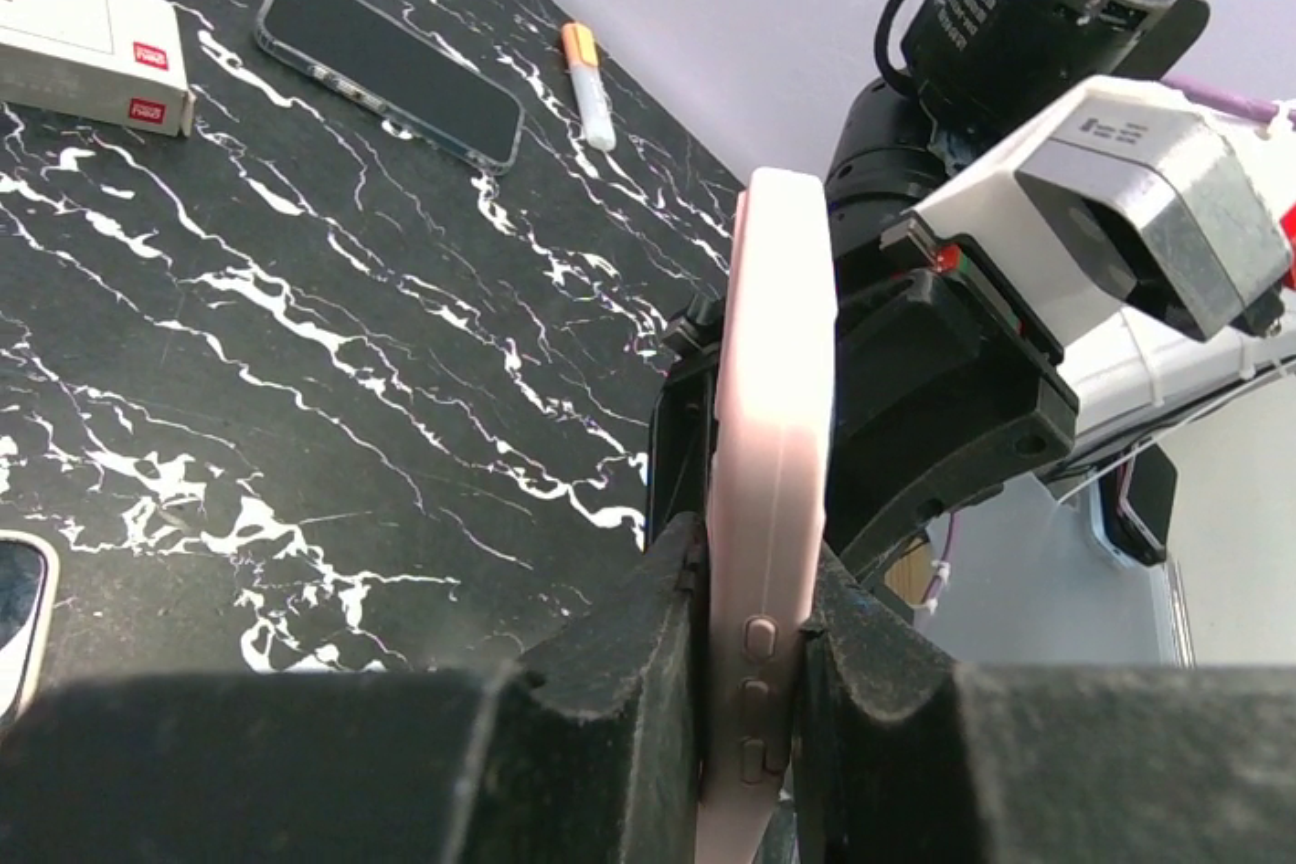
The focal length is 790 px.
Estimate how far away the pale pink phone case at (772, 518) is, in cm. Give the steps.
Actual size ≈ 1.2 cm
Edges: (708, 513), (823, 523)
Apparent size = √((823 - 708)² + (523 - 513)²) = 115 px
Depth = focal length × actual size / apparent size = 790 × 1.2 / 115 = 8.2 cm
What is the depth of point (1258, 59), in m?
0.58
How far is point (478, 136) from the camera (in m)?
0.50
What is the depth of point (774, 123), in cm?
70.1
